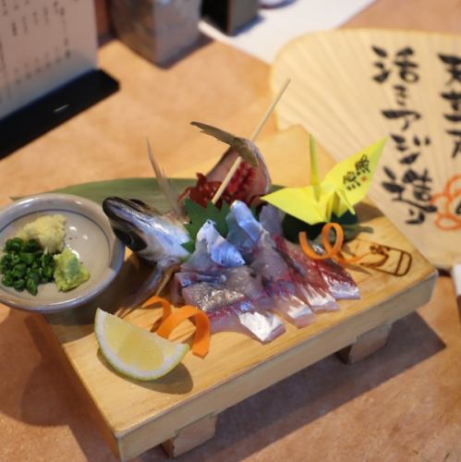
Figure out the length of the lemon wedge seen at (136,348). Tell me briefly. Somewhere around 5.5 cm.
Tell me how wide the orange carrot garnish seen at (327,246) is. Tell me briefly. Somewhere near 2.5 cm.
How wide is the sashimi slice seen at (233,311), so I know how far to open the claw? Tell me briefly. Looks like 2.6 cm.
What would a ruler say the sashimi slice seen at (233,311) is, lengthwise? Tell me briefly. 7.0 cm.
